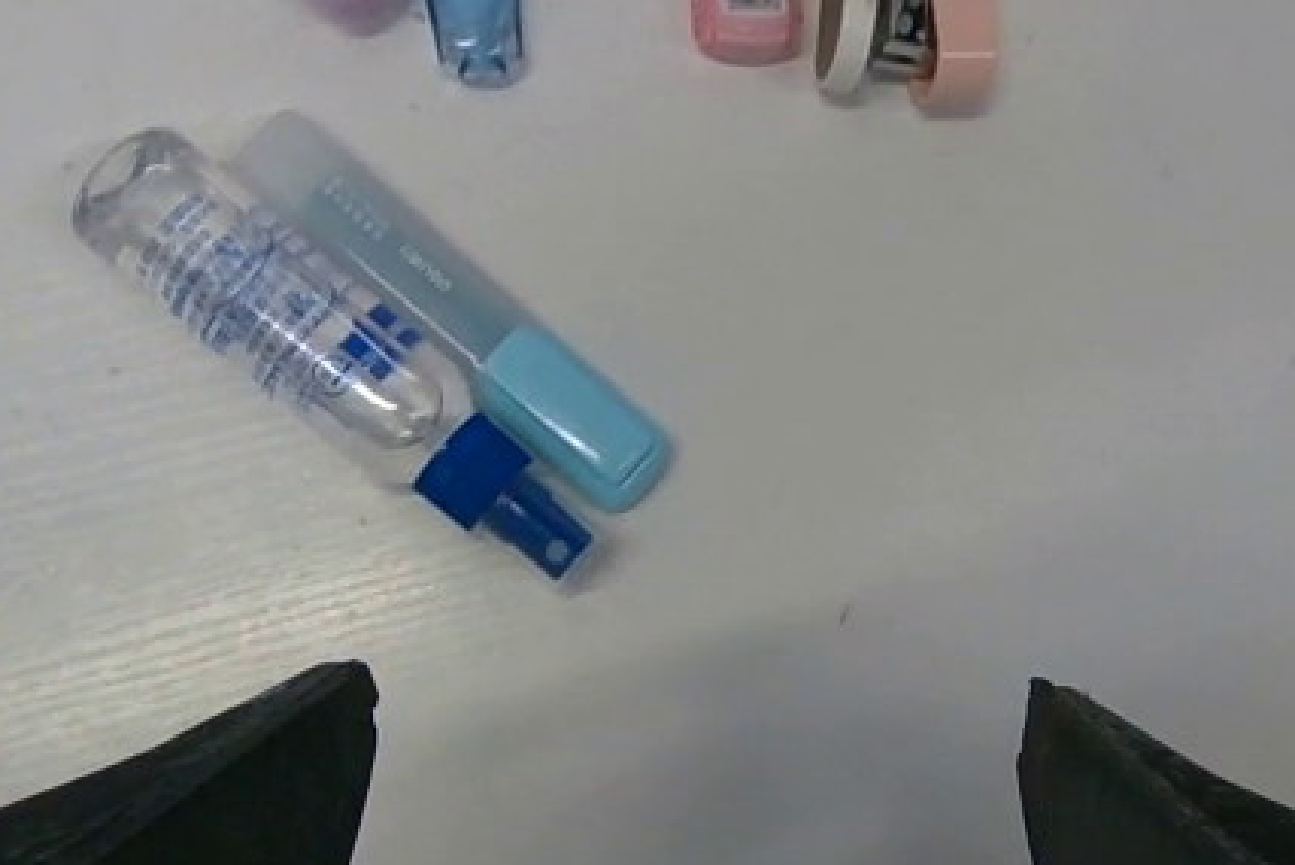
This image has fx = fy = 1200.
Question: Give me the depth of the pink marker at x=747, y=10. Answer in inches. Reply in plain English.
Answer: In this image, the depth of the pink marker at x=747, y=10 is roughly 11 inches.

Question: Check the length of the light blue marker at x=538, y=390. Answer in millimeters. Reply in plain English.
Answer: Lengthwise, the light blue marker at x=538, y=390 comes in at around 118 millimeters.

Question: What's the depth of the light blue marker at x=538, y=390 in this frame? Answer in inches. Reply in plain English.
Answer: The distance from the camera to the light blue marker at x=538, y=390 is 11 inches.

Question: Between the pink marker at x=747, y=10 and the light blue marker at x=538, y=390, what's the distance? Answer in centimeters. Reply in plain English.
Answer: From the pink marker at x=747, y=10 to the light blue marker at x=538, y=390 it is 11 centimeters.

